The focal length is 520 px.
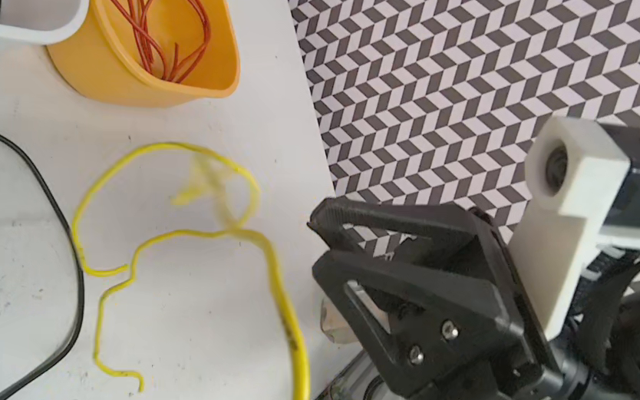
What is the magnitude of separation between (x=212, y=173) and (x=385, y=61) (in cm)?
39.2

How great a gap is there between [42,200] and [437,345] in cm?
25.1

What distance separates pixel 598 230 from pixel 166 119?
0.368 metres

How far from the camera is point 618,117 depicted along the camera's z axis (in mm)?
690

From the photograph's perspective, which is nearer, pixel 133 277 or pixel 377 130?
pixel 133 277

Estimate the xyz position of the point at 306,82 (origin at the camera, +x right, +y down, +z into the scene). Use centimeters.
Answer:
(-2.1, -18.1, 84.1)

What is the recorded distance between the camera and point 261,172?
613 mm

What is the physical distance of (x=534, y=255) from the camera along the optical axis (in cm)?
24.4

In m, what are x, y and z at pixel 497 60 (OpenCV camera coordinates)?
(0.247, -0.186, 0.740)

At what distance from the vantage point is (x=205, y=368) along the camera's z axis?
422 millimetres

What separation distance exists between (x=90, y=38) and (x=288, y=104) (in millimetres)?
453

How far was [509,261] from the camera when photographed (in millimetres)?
254

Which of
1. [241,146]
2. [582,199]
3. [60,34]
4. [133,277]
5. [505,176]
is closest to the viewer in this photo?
[582,199]

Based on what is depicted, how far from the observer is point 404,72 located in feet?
2.576

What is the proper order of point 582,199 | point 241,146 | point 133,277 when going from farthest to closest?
point 241,146, point 133,277, point 582,199

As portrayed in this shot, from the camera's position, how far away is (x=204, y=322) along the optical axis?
43.5 centimetres

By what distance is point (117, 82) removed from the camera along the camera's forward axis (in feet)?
1.111

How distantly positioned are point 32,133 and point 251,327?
266 mm

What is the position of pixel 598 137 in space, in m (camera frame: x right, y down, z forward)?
(0.114, -0.025, 0.222)

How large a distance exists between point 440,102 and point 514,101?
9.7 cm

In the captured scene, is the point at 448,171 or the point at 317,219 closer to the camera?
the point at 317,219

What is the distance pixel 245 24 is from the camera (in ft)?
2.258
